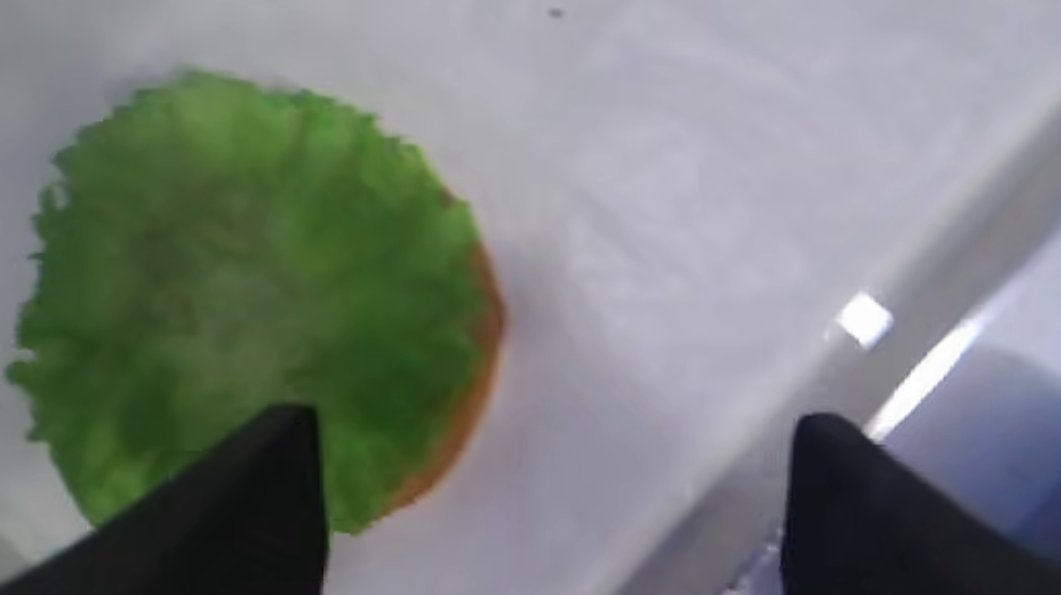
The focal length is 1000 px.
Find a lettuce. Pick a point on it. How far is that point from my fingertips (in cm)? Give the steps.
Where the fingertips would meet: at (566, 461), depth ≈ 12.2 cm
Lettuce: at (250, 250), depth ≈ 24.0 cm
Forward = object depth − fingertip depth = 24.0 − 12.2 = 11.8 cm
Right of the fingertips ≈ -7.6 cm
Down from the fingertips ≈ -2.6 cm
Distance = √(forward² + right² + down²) = √(11.8² + (-7.6)² + (-2.6)²) = 14.3 cm
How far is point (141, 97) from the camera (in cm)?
24.7
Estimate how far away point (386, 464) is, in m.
0.23
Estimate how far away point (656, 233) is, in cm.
25.0
